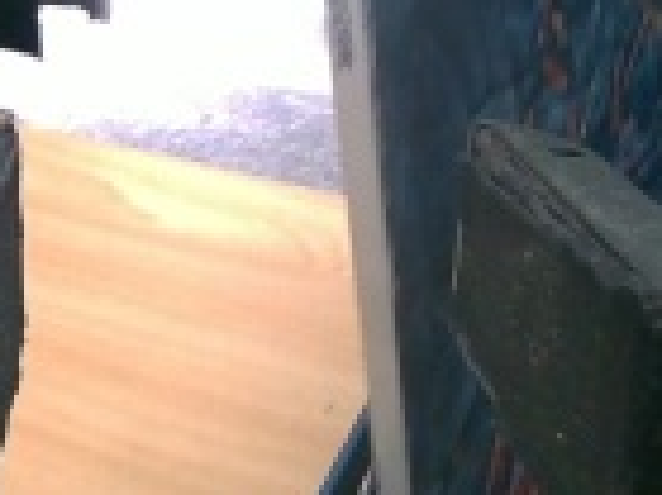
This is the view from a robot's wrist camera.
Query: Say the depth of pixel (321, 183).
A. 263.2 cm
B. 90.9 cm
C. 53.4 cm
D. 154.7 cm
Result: D
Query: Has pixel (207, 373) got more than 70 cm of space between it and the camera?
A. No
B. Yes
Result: A
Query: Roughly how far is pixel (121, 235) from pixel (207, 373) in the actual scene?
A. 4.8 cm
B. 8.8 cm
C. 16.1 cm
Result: B
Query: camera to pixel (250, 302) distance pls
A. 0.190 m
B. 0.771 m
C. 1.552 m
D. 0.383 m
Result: D
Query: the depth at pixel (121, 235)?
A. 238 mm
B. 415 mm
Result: B
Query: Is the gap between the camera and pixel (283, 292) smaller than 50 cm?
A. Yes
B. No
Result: A
